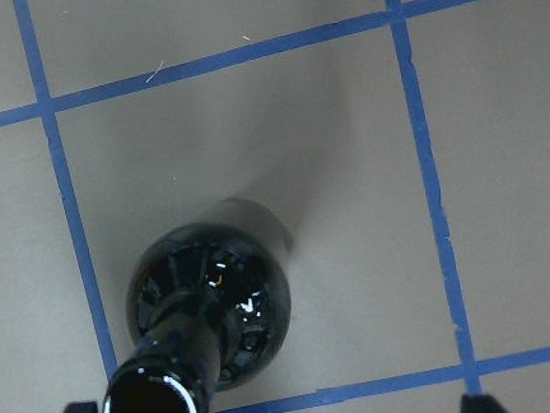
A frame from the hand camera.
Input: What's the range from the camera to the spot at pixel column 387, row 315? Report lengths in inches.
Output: 15.9in
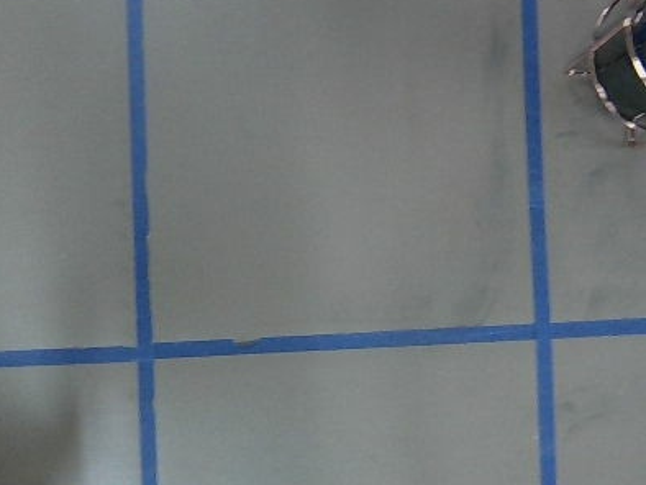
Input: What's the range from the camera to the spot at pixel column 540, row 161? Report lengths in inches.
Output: 18.0in
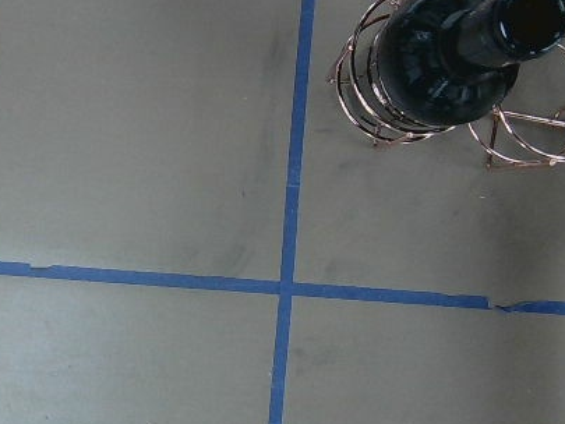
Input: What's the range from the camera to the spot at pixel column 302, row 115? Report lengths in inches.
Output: 18.8in
